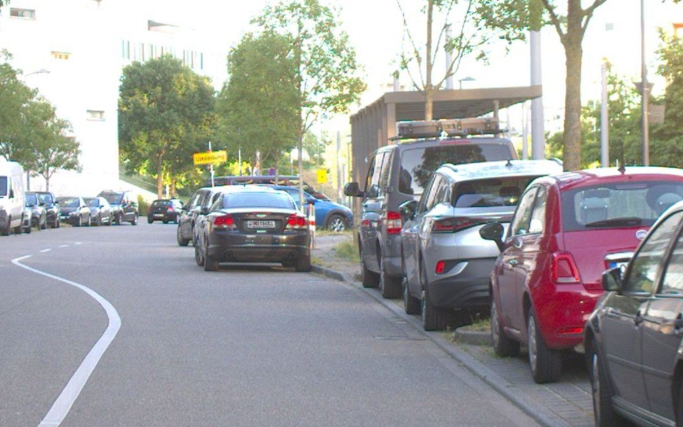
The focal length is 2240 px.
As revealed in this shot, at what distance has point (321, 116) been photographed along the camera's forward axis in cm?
6071

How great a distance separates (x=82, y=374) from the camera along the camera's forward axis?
16.8 m

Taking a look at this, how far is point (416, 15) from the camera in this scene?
111ft

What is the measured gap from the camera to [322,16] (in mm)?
60633

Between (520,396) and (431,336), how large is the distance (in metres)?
5.70

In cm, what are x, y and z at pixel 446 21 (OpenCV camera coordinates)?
(155, -281, 3320)

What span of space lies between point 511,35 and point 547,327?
1723 cm

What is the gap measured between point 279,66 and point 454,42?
2702 centimetres

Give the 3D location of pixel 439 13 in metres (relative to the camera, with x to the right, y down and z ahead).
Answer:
(1.41, -2.88, 32.69)

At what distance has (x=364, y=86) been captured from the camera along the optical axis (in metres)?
60.1

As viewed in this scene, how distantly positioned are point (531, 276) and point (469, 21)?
660 inches

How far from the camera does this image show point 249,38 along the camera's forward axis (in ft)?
235

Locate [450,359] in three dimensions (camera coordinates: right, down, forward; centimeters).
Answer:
(92, 123, 1903)

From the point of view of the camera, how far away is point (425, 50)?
110 feet

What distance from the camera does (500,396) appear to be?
15910 millimetres

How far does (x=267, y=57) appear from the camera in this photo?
197 feet

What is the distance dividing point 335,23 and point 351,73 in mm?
2423
